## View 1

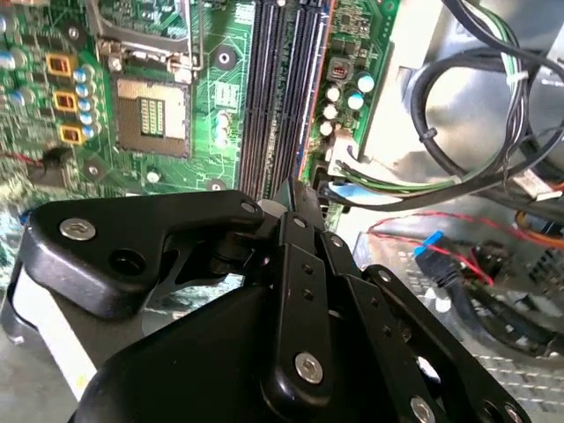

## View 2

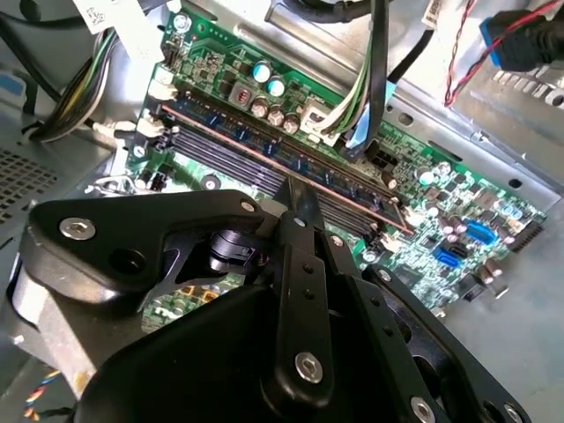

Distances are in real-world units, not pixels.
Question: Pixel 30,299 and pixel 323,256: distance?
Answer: ~7.9 centimeters

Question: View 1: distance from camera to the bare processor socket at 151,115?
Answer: ~19.3 centimeters

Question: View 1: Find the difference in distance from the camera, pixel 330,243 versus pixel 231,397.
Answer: ~6.1 centimeters

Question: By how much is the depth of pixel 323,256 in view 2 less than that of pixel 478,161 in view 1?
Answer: 10.1 centimeters

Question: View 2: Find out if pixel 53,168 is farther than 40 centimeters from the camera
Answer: no

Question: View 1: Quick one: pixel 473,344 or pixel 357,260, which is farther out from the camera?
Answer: pixel 357,260

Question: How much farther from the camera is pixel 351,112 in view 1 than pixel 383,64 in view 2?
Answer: 7.3 centimeters

